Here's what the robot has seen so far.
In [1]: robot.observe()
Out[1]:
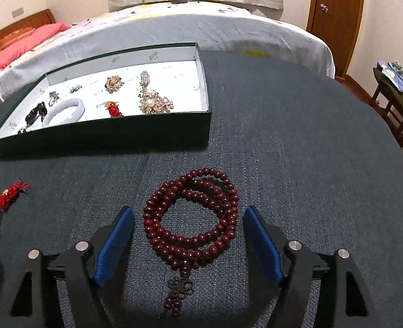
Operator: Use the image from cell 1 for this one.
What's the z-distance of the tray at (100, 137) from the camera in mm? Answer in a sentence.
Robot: The estimated depth of the tray at (100, 137) from the camera is 146 mm.
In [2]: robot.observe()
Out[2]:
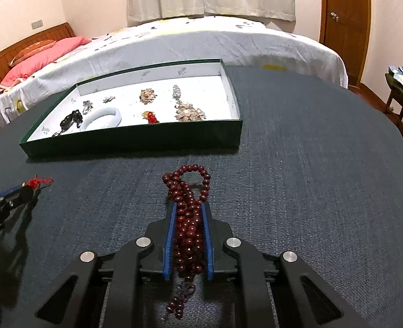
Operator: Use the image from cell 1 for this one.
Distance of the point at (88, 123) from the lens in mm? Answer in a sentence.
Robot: Seen from the camera, the point at (88, 123) lies at a depth of 131 mm.
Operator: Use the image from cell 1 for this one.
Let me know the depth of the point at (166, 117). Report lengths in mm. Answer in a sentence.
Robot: The point at (166, 117) lies at roughly 138 mm from the camera.
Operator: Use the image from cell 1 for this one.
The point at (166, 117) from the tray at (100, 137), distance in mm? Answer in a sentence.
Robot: The distance from the point at (166, 117) to the tray at (100, 137) is 65 mm.
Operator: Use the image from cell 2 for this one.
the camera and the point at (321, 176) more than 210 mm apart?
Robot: No.
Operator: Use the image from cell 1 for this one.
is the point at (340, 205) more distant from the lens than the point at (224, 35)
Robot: No.
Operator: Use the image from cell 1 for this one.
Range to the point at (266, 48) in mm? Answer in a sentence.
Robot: In camera coordinates, the point at (266, 48) has a depth of 398 mm.
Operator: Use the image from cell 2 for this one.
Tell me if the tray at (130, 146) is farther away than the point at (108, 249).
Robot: Yes.
